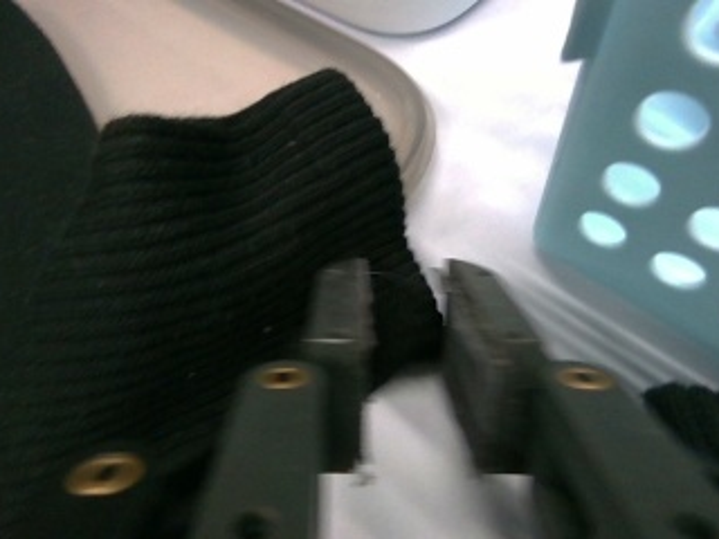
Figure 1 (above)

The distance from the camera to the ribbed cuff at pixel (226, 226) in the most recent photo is 3.5 in.
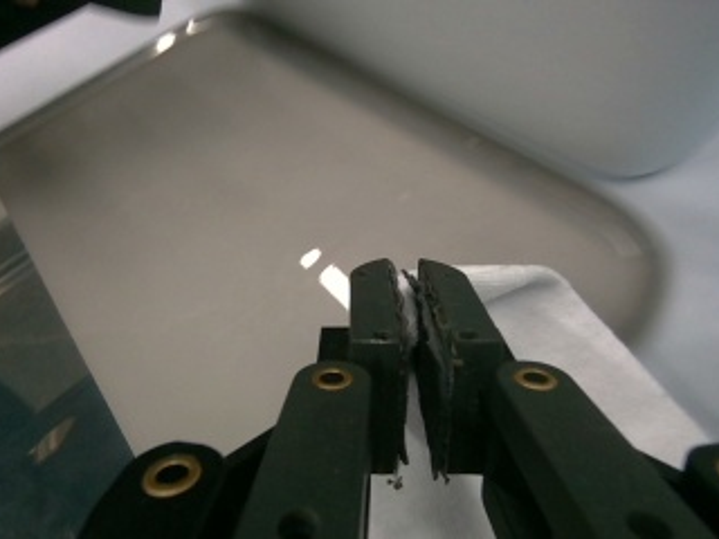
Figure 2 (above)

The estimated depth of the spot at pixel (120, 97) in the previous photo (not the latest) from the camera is 6.2 in.
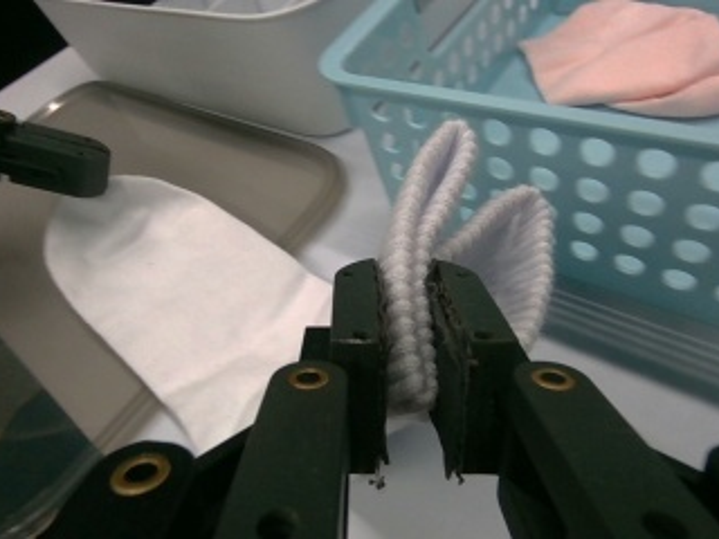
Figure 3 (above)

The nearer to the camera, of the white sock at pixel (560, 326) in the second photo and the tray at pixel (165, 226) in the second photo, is the white sock.
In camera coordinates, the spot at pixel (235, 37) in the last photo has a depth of 9.7 in.
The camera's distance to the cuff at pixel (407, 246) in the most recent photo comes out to 3.8 in.
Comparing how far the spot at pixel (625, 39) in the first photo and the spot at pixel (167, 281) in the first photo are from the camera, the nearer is the spot at pixel (625, 39) in the first photo.
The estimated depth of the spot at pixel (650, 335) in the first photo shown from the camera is 4.2 in.
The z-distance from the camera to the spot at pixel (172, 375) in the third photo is 8.0 in.
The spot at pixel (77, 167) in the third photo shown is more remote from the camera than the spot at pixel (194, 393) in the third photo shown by 1.4 in.
